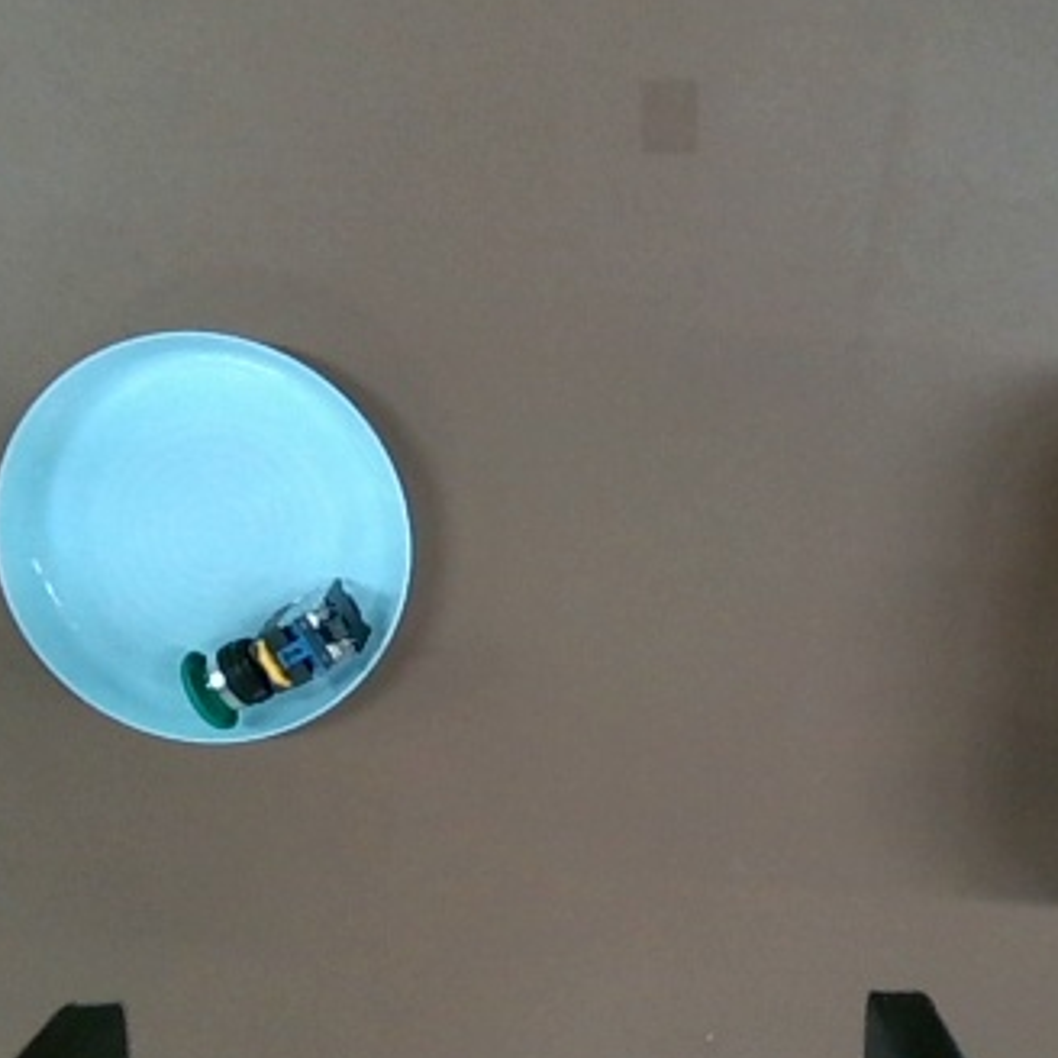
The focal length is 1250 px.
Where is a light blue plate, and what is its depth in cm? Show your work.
Location: (191, 479)
Edge pixels: (203, 333), (203, 740)
Size in the image = 740 - 333 = 407 px
Physical size ≈ 18.2 cm
Depth = focal length * physical size / size in the image = 1250 * 18.2 / 407 = 55.9 cm
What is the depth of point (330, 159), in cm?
53.2
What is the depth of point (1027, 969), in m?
0.605
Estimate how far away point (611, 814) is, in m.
0.592
